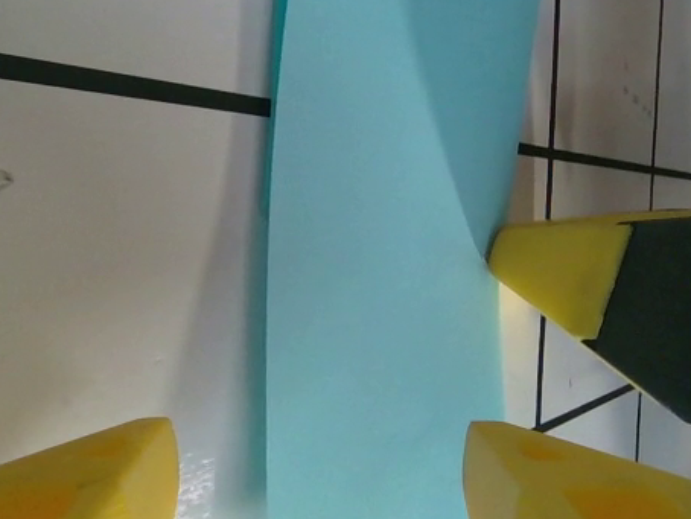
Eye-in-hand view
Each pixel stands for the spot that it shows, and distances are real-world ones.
point-to-point distance point (442, 134)–point (300, 38) = 5.5 centimeters.
range to point (355, 3) = 14.1 centimeters.
point (442, 134) depth estimate = 16.9 centimeters.
